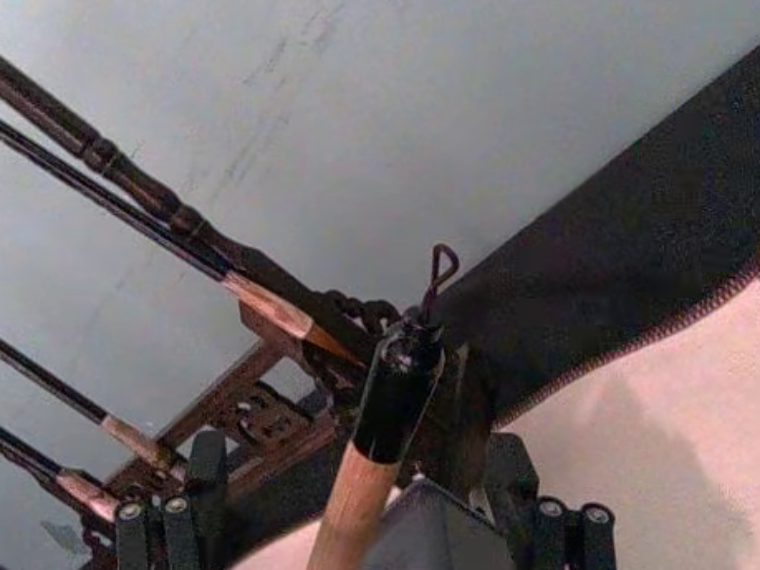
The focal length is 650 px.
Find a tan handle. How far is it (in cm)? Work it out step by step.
Position in the image: (351, 517)
Endpoints: (325, 514), (377, 531)
Size in the image = sqrt((377 - 325)^2 + (531 - 514)^2) = 55 px
Actual size: about 1.2 cm
Depth = focal length * actual size / size in the image = 650 * 1.2 / 55 = 14.2 cm
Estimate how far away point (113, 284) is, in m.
0.532
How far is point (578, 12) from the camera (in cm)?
32.4
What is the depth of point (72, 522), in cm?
81.9
